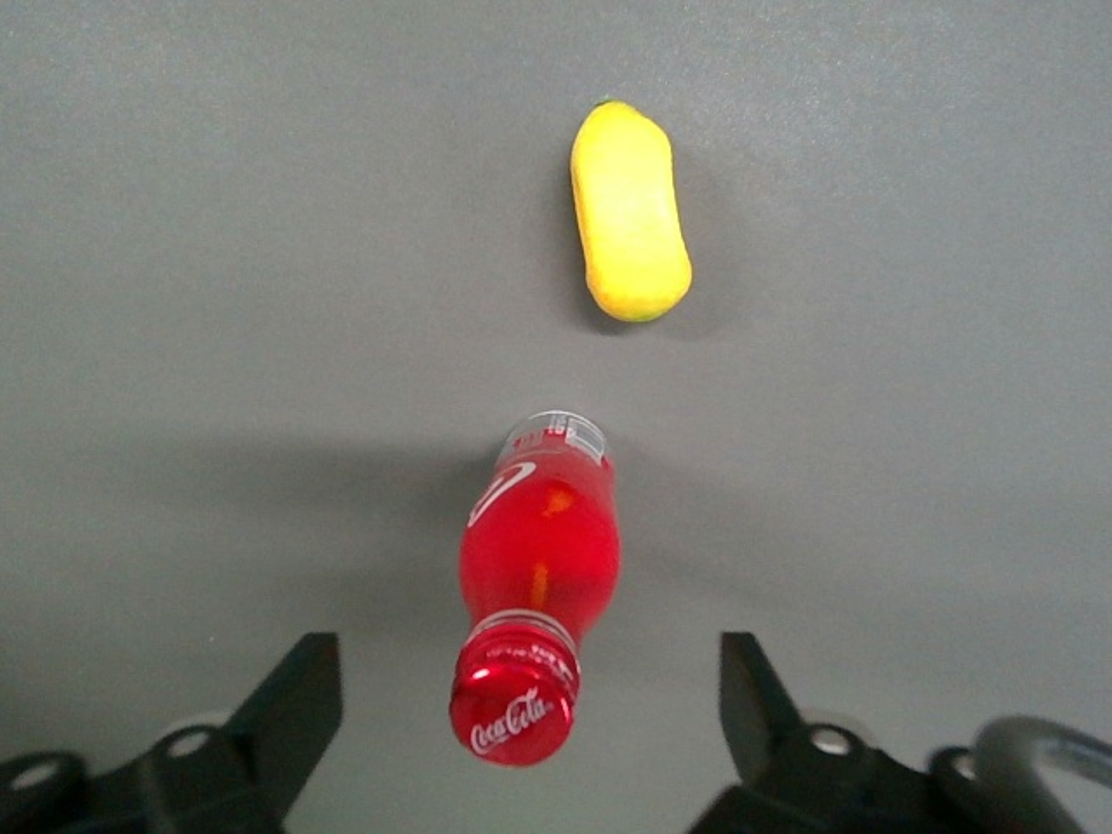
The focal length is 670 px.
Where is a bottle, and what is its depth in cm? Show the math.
Location: (539, 548)
Edge pixels: (461, 582), (612, 594)
Size in the image = sqrt((612 - 461)^2 + (594 - 582)^2) = 151 px
Physical size ≈ 4.2 cm
Distance = focal length * physical size / size in the image = 670 * 4.2 / 151 = 18.6 cm
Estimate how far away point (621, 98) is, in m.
0.281
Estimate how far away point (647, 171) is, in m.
0.241
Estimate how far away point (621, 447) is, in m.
0.315
